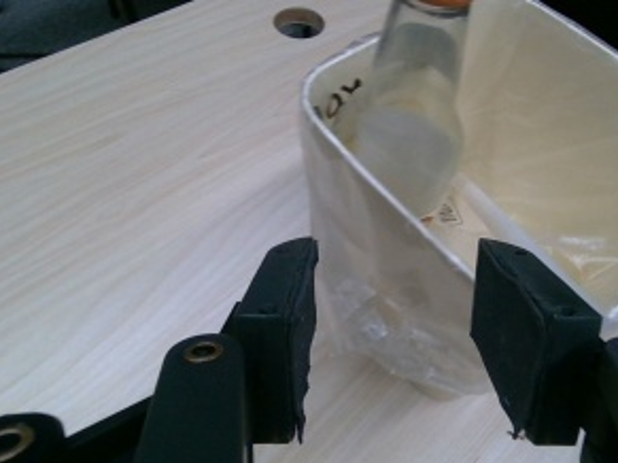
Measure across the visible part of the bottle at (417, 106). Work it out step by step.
True span ~ 5.2 cm
Endpoints: (353, 103), (454, 108)
Span in pixels = sqrt((454 - 353)**2 + (108 - 103)**2) = 101 px
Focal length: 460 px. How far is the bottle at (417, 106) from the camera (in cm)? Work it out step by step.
Distance from the camera = focal length * true span / span in pixels = 460 * 5.2 / 101 = 23.7 cm
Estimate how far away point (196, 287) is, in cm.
30.2
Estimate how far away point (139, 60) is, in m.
0.400
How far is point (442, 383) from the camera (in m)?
0.215
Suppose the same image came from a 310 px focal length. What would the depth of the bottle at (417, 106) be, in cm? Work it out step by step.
Distance from the camera = focal length * true span / span in pixels = 310 * 5.2 / 101 = 16.0 cm
